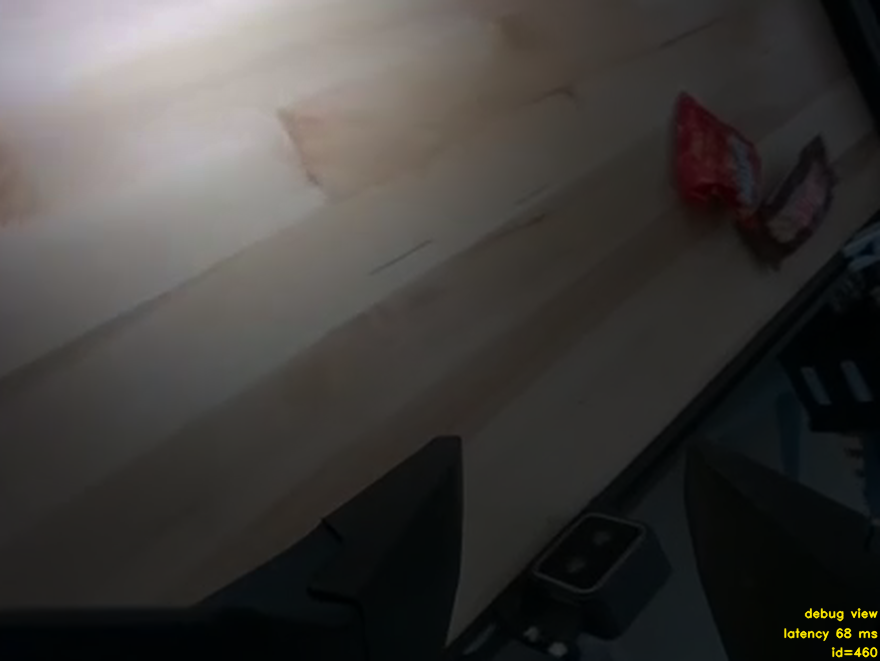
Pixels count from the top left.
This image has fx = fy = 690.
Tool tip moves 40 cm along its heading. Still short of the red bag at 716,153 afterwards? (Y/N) N
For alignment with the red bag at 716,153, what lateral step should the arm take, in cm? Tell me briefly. Something like 10.9 cm right.
